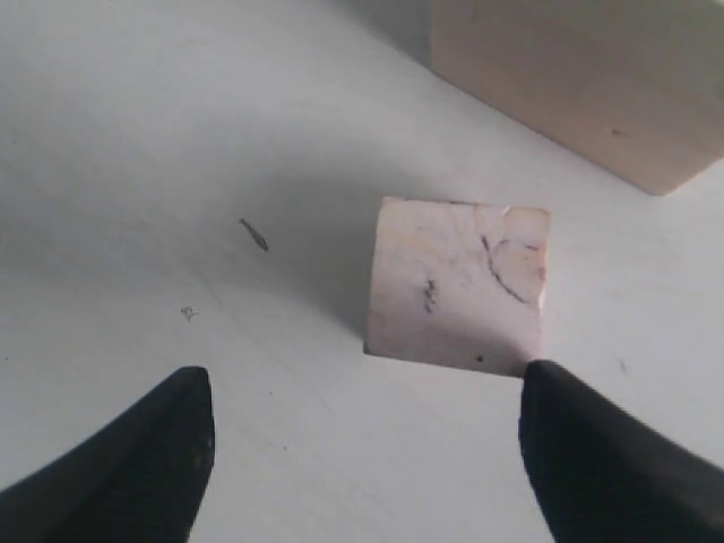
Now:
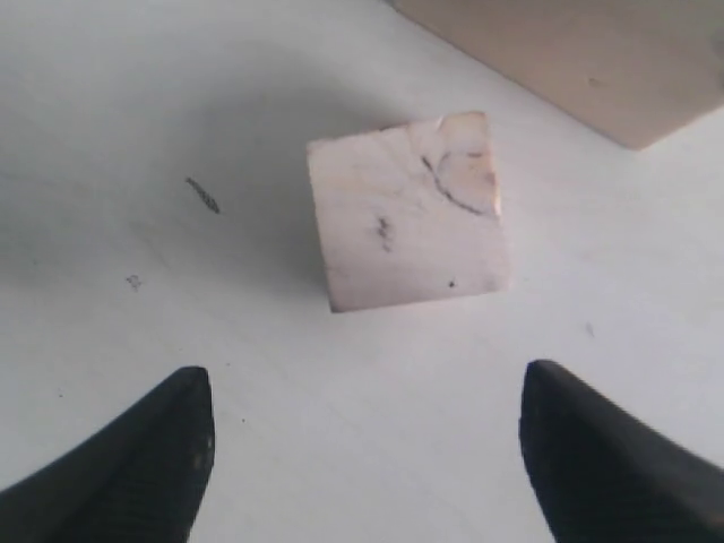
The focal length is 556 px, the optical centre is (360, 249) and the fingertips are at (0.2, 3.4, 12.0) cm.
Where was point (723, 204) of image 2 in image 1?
out of view
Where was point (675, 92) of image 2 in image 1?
[691, 139]
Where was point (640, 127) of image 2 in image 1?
[663, 176]
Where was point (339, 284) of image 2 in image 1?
[377, 329]
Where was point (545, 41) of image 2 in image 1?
[571, 97]
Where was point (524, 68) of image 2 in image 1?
[554, 124]
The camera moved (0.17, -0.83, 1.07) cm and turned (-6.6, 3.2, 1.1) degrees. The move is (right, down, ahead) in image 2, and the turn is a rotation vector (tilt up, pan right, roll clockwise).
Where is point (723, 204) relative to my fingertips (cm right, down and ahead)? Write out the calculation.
Same point in image 1: out of view, so can't triangulate
Estimated depth ≈ 15.3 cm
Right of the camera = (x − centre x) × depth / focal length = (723 − 360) × 15.3 / 556 = 10.0 cm
Down from the camera = (y − centre y) × depth / focal length = (204 − 249) × 15.3 / 556 = -1.2 cm
From the fingertips = (right, down, depth) − fingertips = (10.0, -1.2, 15.3) − (0.2, 3.4, 12.0) = (9.8, -4.6, 3.3) cm
Between the fingers? no
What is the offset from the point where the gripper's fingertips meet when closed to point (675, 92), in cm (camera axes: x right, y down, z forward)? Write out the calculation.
Same point in image 1: (691, 139)
Lens distortion: small
Without the rotation = (691, 139) rotated by (6.6, -3.2, -1.1) degrees = (657, 69)
Parallax in y = 69 − 92 = -23 px
Pixels from centre = 69 − 249 = -180 px
Depth = (focal length × move down − pixels from centre × move ahead) / parallax = (556 × (-0.83) − (-180) × 1.07) / (-23) = (-461.48 − (-192.6)) / (-23) = -268.88 / (-23) = 11.7 cm
Right of the camera = (x − centre x) × depth / focal length = (675 − 360) × 11.7 / 556 = 6.6 cm
Down from the camera = (y − centre y) × depth / focal length = (92 − 249) × 11.7 / 556 = -3.3 cm
From the fingertips = (right, down, depth) − fingertips = (6.6, -3.3, 11.7) − (0.2, 3.4, 12.0) = (6.4, -6.7, -0.3) cm
Between the fingers? no
